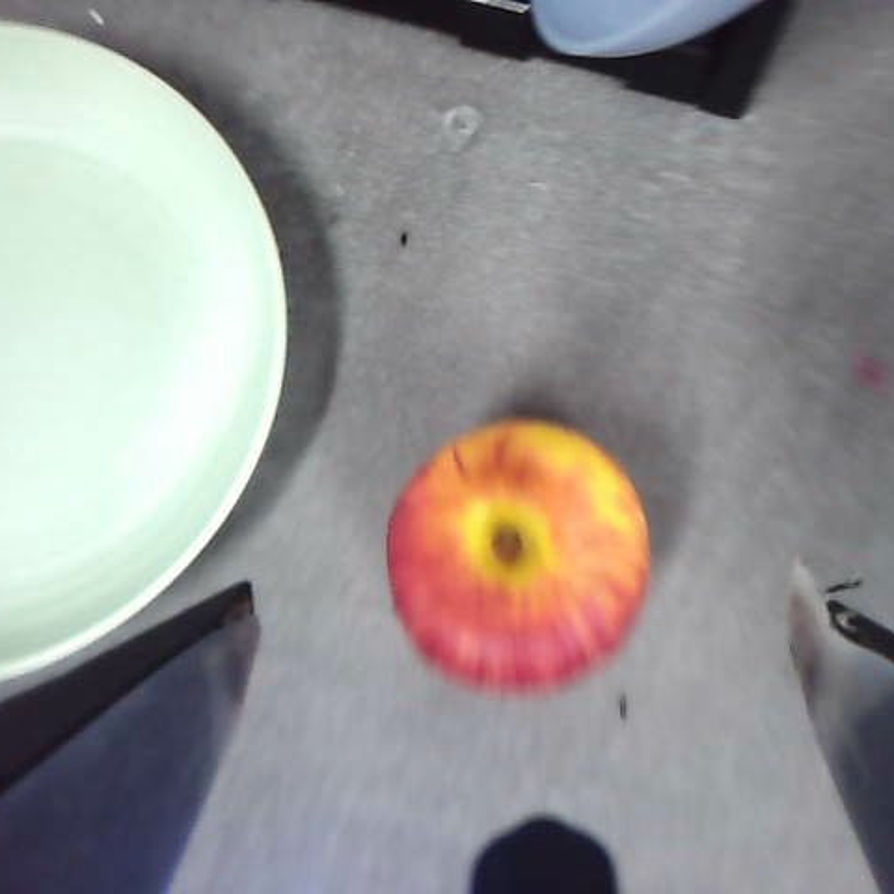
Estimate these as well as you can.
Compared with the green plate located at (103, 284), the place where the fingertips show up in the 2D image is lower.
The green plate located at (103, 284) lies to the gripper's left.
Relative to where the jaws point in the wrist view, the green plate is 2 cm up.
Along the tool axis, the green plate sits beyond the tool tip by 16 cm.
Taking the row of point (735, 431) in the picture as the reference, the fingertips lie below it.
